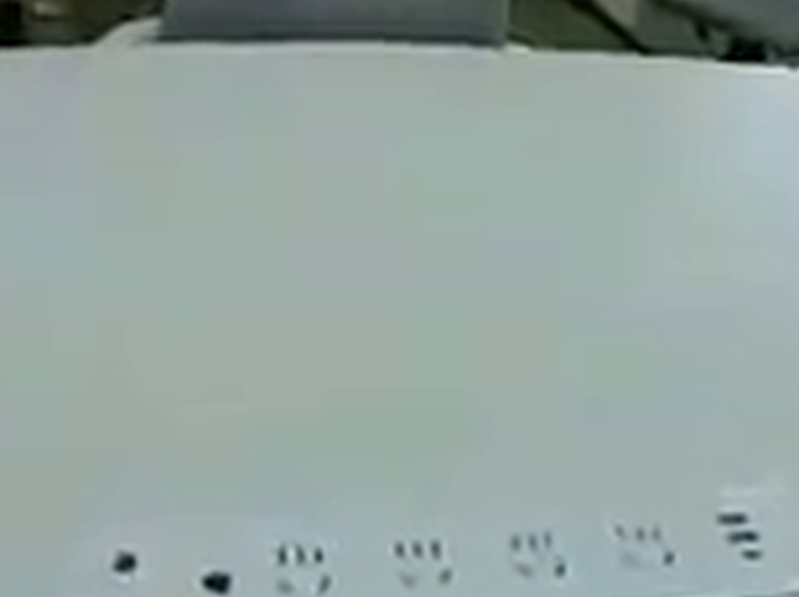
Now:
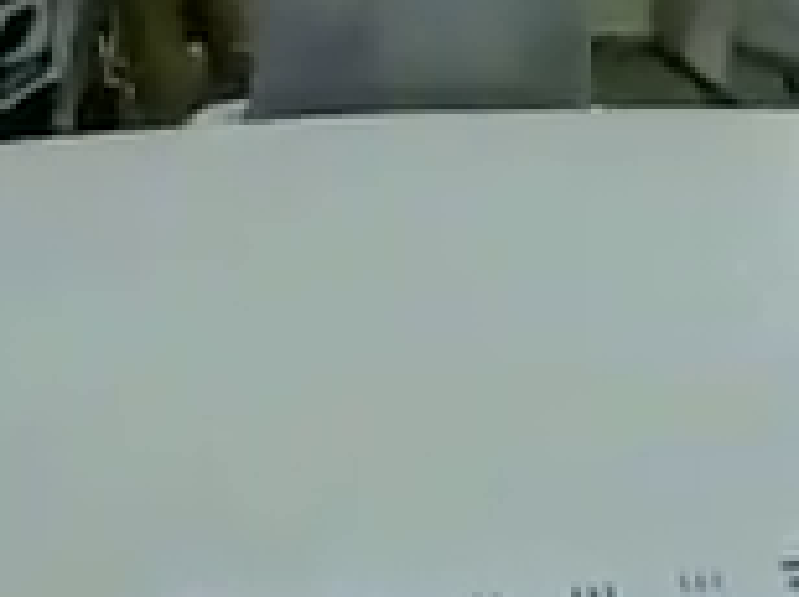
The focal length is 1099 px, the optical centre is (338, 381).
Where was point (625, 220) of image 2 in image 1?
[552, 164]
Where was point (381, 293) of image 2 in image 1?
[307, 226]
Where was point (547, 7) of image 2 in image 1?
out of view
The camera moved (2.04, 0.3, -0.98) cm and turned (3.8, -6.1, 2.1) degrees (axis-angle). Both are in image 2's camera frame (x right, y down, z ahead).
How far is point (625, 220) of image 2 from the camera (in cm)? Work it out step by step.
Same point in image 1: (552, 164)
Lens distortion: too large to triangulate
Depth ≈ 67.7 cm
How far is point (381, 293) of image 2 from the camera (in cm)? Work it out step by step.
Same point in image 1: (307, 226)
Lens distortion: small
With the camera's turn undone = (307, 226) rotated by (-3.8, 6.1, -2.1) degrees = (420, 299)
Parallax in x = 420 - 381 = 39 px
Pixels from centre = 420 - 338 = 82 px
Depth = (focal length · move right - pixels from centre · move ahead) / parallax = (1099 · 2.04 - 82 · (-0.98)) / 39 = (2241.96 - (-80.36)) / 39 = 2322.32 / 39 = 59.5 cm
